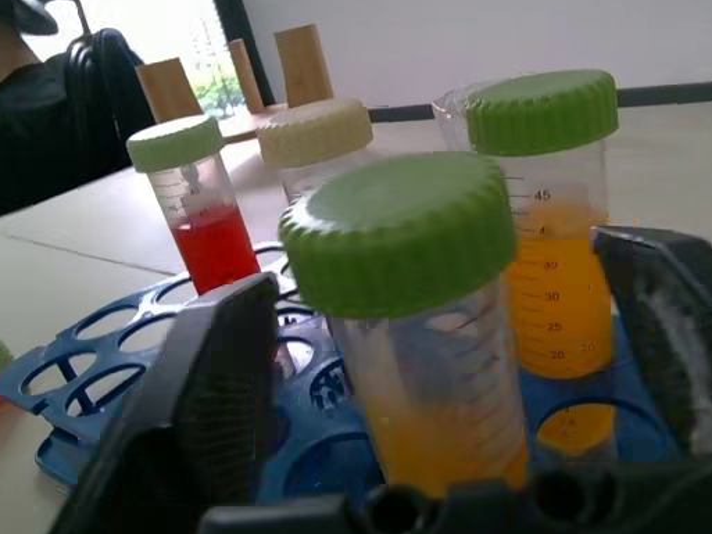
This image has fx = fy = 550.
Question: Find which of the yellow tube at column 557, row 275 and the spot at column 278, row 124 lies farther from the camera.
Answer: The spot at column 278, row 124.

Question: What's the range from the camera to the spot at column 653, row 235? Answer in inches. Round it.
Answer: About 3 in.

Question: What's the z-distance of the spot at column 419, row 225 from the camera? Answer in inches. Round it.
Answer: About 3 in.

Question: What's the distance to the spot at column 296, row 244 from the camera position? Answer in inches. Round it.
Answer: About 3 in.

